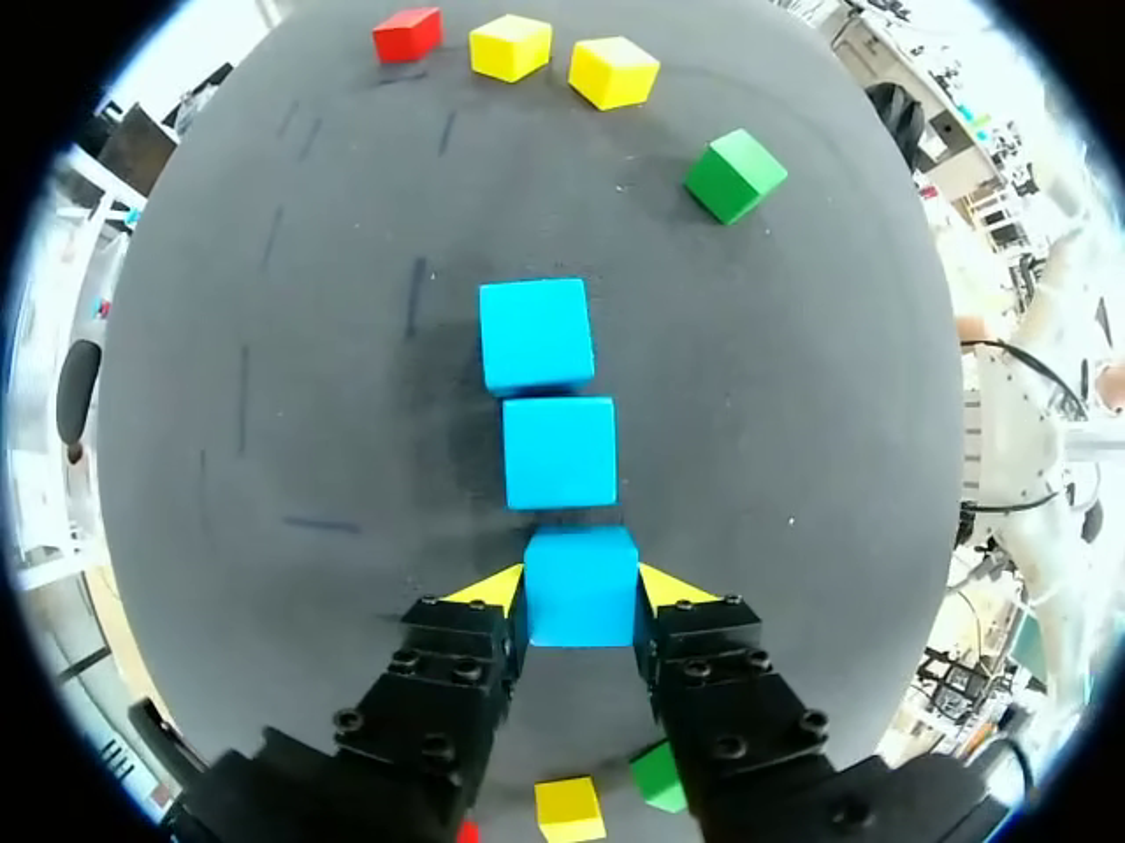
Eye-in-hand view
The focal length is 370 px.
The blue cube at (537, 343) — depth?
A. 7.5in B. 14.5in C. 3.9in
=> C. 3.9in
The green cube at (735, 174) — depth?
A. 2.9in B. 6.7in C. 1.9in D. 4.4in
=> D. 4.4in
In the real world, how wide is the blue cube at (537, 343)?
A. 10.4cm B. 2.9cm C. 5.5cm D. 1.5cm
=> B. 2.9cm
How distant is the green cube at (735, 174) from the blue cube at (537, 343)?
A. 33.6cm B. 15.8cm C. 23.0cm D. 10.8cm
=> D. 10.8cm
